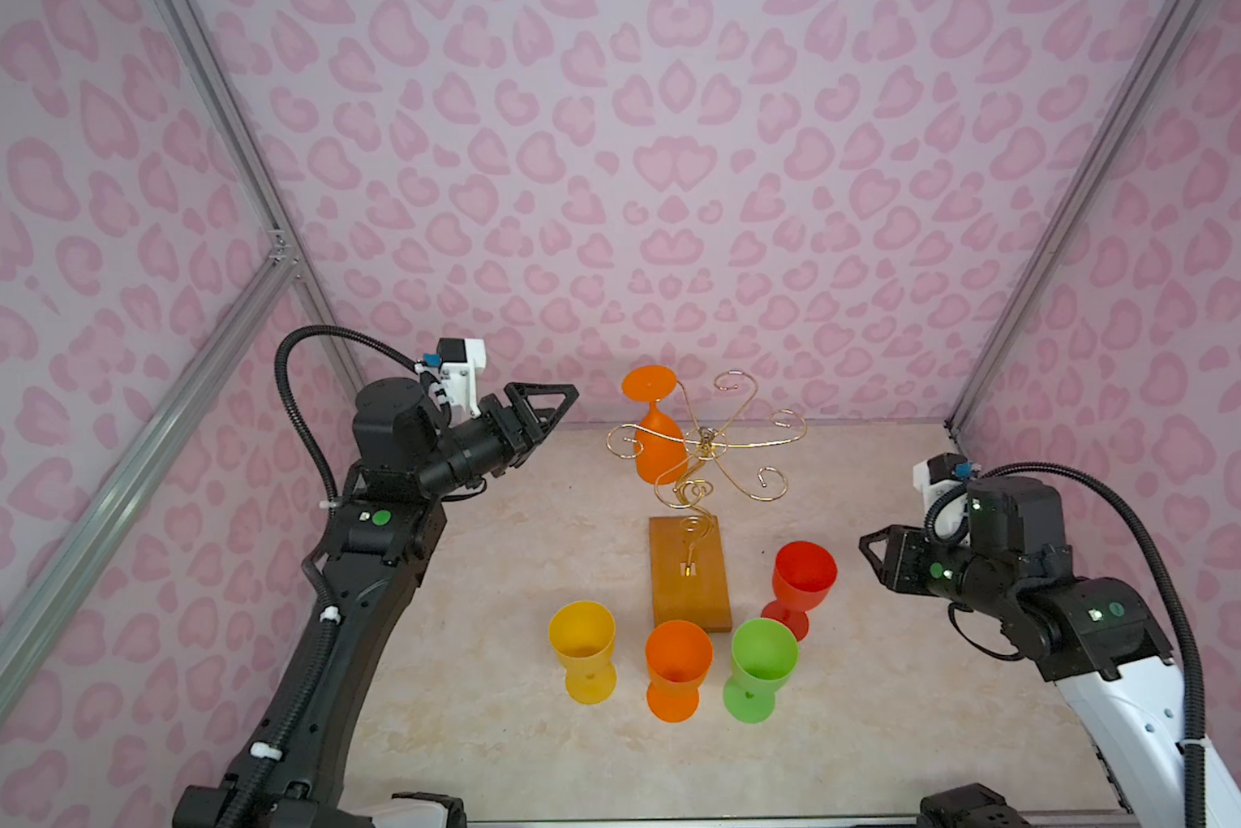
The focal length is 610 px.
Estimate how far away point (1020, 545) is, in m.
0.496
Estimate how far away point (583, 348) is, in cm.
112.5
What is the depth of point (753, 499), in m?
0.695
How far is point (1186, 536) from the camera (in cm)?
76.8
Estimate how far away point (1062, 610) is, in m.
0.449
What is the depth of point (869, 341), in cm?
112.0
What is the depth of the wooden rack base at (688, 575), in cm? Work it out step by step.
Real size ≈ 12.2 cm
Edges: (651, 577), (725, 573)
Apparent size = √((725 − 651)² + (577 − 573)²) = 74 px
Distance = focal length × real size / apparent size = 610 × 12.2 / 74 = 100.6 cm
